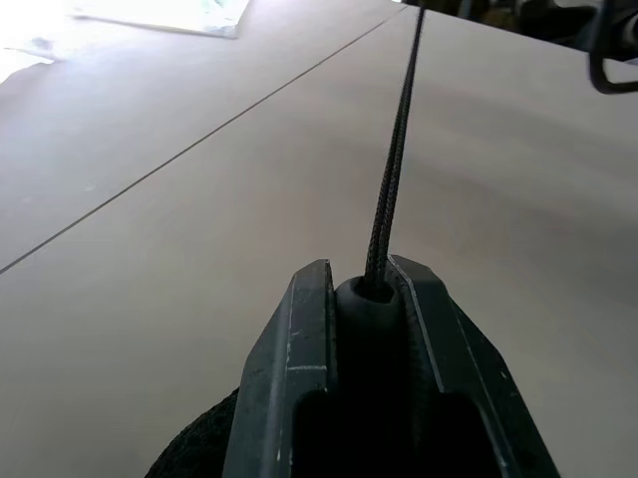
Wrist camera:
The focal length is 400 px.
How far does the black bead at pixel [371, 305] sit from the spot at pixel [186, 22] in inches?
15.1 inches.
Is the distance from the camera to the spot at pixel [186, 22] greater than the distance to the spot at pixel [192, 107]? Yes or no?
Yes.
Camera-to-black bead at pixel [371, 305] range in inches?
2.9 inches.
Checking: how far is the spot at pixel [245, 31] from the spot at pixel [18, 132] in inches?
8.8 inches.
